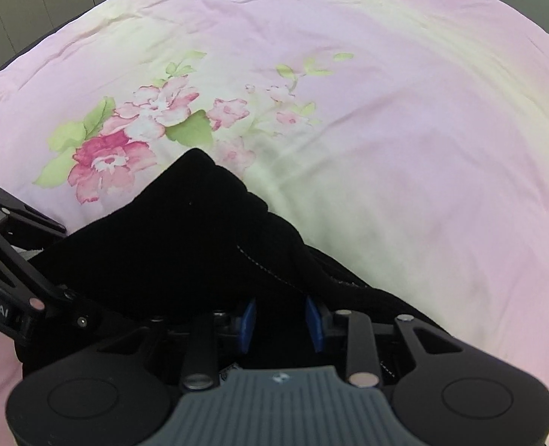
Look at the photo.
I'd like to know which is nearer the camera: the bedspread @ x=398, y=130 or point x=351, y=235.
point x=351, y=235

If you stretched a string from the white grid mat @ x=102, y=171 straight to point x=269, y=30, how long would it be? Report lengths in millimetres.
no white grid mat in view

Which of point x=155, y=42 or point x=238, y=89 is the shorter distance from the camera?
point x=238, y=89

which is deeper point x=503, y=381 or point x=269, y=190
point x=269, y=190

